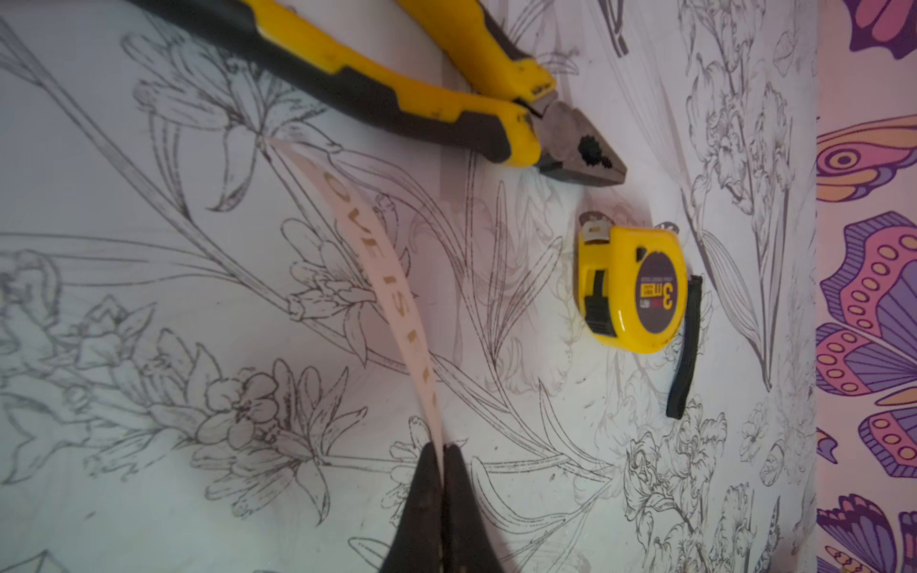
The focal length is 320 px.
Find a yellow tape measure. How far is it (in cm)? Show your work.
Position in the image: (631, 288)
Edge pixels: (620, 348), (639, 228)
Size in pixels = sqrt((639 - 620)**2 + (348 - 228)**2) = 121 px
Actual size ~ 5.0 cm
Depth = focal length * actual size / size in pixels = 320 * 5.0 / 121 = 13.2 cm
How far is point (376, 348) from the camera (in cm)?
11.1
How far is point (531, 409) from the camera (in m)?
0.15
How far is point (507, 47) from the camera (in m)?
0.11
